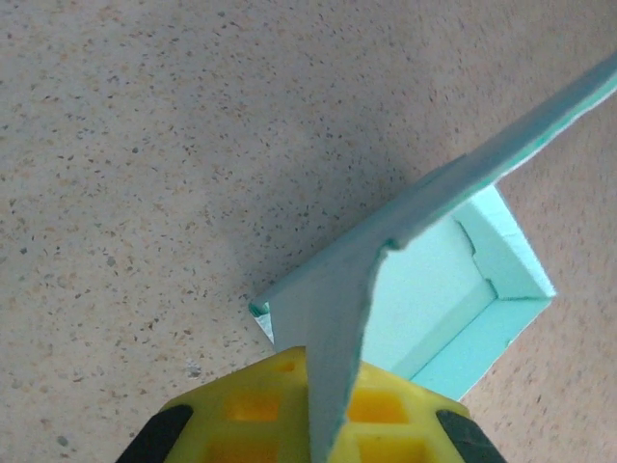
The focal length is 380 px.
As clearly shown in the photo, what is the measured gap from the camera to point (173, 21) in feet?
0.760

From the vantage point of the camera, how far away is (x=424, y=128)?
0.285 meters

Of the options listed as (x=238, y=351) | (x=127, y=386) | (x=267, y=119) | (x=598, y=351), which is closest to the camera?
(x=127, y=386)

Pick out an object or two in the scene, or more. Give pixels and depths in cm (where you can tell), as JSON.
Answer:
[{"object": "card", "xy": [337, 318]}, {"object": "open tray", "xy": [439, 289], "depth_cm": 25.4}]

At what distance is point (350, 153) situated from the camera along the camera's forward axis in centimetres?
25.8

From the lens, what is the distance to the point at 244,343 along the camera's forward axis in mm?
210

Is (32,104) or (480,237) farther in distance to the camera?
(480,237)

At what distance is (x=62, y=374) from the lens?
17.8cm

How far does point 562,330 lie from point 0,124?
1.298 feet

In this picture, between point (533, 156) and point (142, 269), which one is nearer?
point (142, 269)

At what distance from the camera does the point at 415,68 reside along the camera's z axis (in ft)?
0.963

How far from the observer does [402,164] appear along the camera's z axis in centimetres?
27.1

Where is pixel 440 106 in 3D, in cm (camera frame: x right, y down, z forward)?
(10.4, -9.8, 29.5)

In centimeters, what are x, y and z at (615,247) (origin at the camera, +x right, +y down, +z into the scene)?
(27.8, 1.5, 33.6)

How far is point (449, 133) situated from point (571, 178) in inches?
5.28

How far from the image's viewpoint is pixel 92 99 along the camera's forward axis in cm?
20.6

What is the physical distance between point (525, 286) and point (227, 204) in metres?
0.195

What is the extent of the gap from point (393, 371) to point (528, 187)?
0.197 meters
